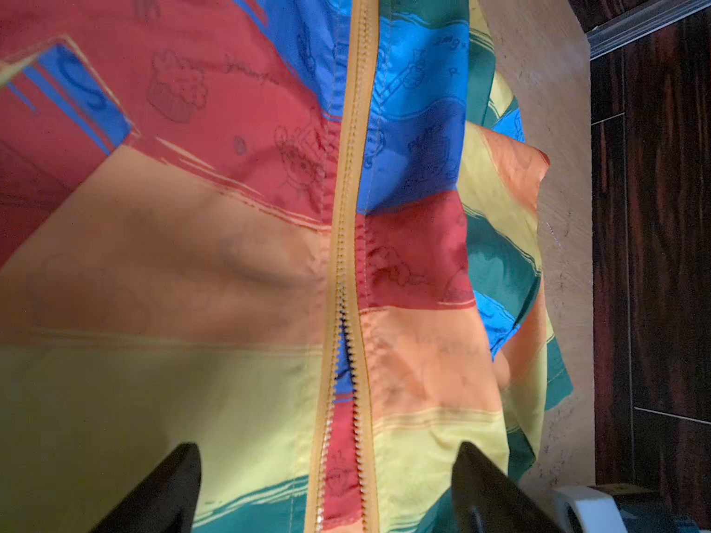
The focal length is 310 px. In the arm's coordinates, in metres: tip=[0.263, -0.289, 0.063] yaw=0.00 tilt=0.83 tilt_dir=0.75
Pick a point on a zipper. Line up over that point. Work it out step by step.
Zipper: at (345, 270)
Spot straight below the gripper: (253, 423)
Error right in the image: about 0.049 m
Error up in the image: about 0.061 m
Image right, in the arm's axes = (cos(yaw), sin(yaw)) = (cos(0.00), sin(0.00)) = (1.000, 0.000)
Image up, in the arm's axes = (-sin(yaw), cos(yaw)) = (0.000, 1.000)
Move = error right * image right + error up * image up = 0.049 * (1.000, 0.000) + 0.061 * (0.000, 1.000) = (0.049, 0.061) m
New position = tip + move = (0.263, -0.289) + (0.049, 0.061) = (0.312, -0.228) m
Distance to move = sqrt(0.049^2 + 0.061^2) = 0.078 m
Lined up before moving (within 0.02 m)? 0.078 >= 0.02, so no
